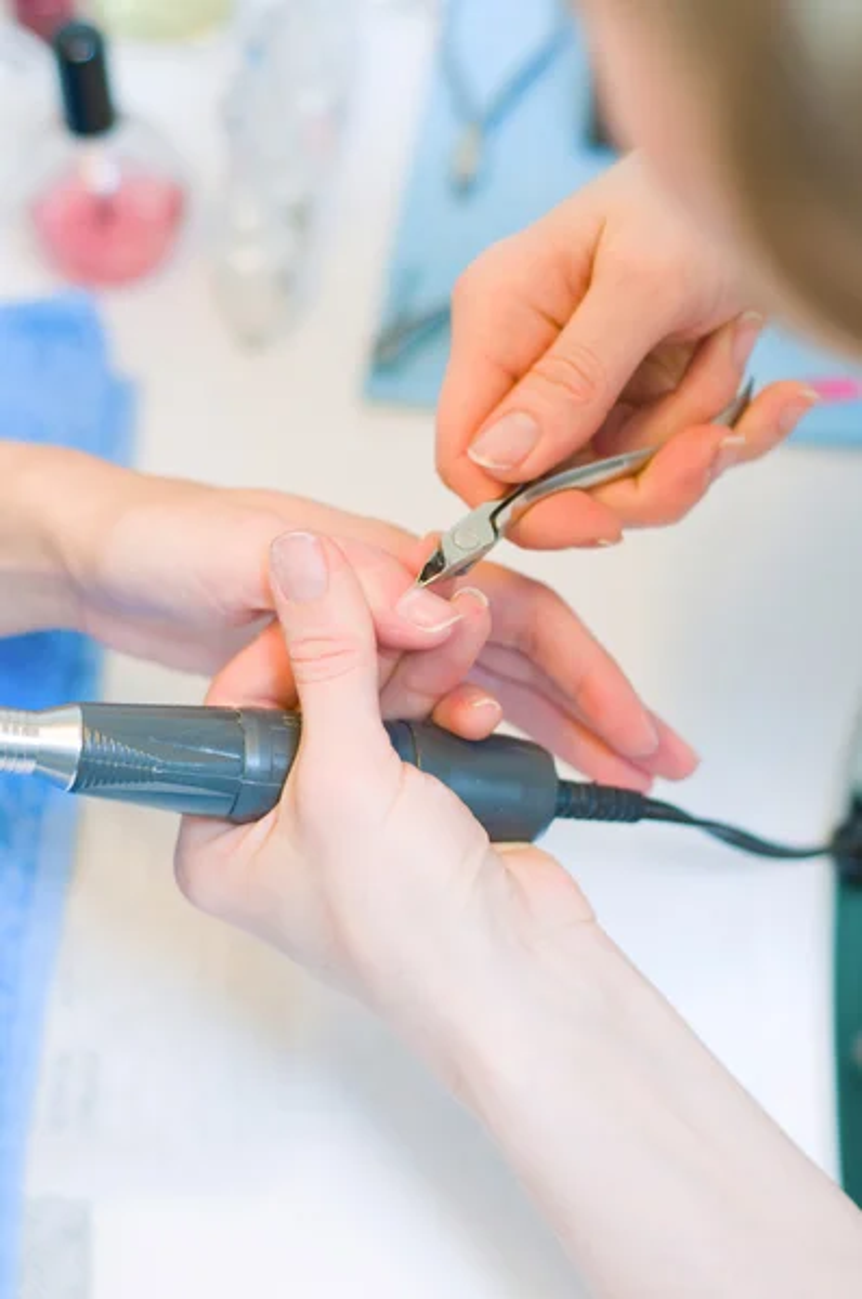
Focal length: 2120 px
(1) is point 176,436 more distant from the lens than point 627,306
A. Yes
B. No
Solution: A
(2) What's the range from the camera to the nail polish bottle at pixel 102,178?
A. 31.3 cm
B. 63.3 cm
Solution: B
(3) Estimate the distance between the camera and the black bottle cap at pixel 85,79.
A. 58.2 cm
B. 30.1 cm
Solution: A
(4) What is the distance between the camera and point 217,152?
A. 37.4 cm
B. 66.2 cm
Solution: B
(5) depth from camera for point 22,683
A. 54.2 cm
B. 12.0 cm
C. 25.5 cm
Solution: A
